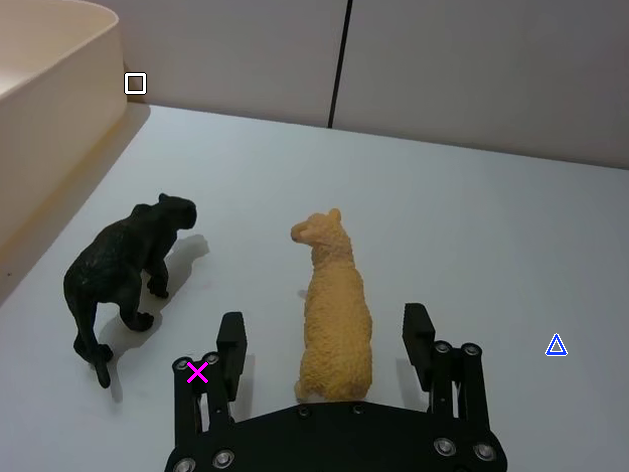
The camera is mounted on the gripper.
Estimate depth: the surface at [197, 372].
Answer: roughly 5.8 inches
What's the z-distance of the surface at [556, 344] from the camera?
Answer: roughly 9.3 inches
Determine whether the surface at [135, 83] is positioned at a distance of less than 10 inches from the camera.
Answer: no
